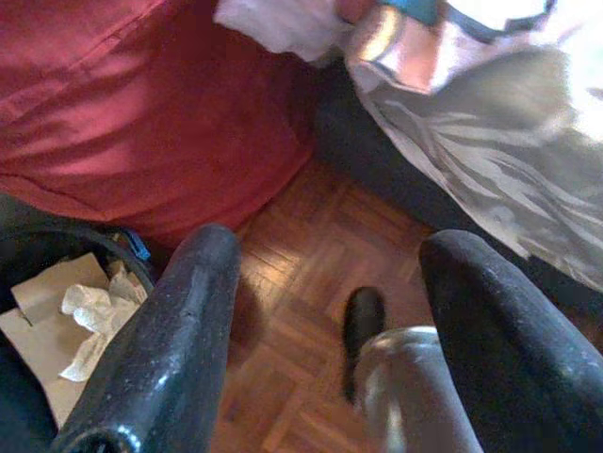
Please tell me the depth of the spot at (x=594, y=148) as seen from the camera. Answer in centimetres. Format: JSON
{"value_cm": 29}
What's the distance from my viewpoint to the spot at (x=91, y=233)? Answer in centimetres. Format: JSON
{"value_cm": 49}
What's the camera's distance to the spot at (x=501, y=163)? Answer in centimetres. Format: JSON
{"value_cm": 34}
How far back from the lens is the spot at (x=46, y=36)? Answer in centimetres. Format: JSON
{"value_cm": 23}
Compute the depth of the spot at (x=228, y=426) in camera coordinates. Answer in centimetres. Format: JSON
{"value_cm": 66}
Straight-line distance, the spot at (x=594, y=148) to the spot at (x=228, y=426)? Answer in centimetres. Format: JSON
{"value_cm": 66}
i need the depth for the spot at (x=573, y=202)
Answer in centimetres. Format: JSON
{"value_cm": 33}
